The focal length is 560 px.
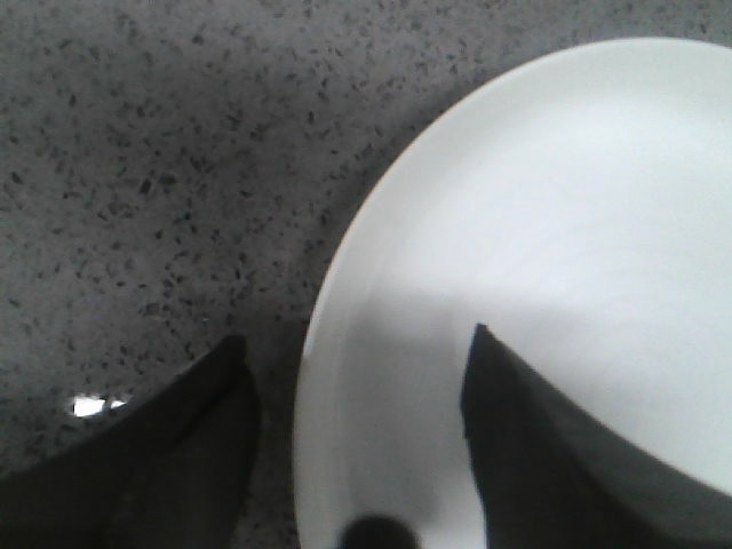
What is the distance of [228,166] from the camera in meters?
0.135

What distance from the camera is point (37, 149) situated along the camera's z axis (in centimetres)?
12.8

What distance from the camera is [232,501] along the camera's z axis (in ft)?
0.340

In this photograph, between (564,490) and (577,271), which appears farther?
(577,271)

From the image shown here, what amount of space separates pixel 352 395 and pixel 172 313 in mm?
46

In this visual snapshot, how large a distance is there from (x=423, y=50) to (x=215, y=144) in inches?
2.32

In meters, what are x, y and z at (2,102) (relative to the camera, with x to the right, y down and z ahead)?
(-0.082, -0.033, 0.128)

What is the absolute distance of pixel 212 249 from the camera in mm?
132

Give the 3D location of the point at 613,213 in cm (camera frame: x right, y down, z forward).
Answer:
(6.6, -1.0, 15.2)

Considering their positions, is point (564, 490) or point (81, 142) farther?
point (81, 142)

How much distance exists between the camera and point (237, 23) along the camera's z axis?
13.9 cm

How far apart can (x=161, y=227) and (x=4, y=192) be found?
0.113 feet

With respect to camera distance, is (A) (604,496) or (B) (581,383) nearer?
(A) (604,496)

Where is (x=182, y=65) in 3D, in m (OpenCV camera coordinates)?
(-0.044, -0.044, 0.136)

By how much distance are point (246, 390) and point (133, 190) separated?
55 mm

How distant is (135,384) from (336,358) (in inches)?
1.78

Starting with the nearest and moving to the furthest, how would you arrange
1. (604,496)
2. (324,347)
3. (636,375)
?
(604,496), (324,347), (636,375)

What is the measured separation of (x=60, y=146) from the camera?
5.08 inches

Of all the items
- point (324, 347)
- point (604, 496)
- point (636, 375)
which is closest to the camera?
point (604, 496)

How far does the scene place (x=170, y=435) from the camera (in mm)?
79

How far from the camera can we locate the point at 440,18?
0.488ft

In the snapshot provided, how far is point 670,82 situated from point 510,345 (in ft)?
0.256

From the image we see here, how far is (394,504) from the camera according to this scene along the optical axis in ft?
0.438
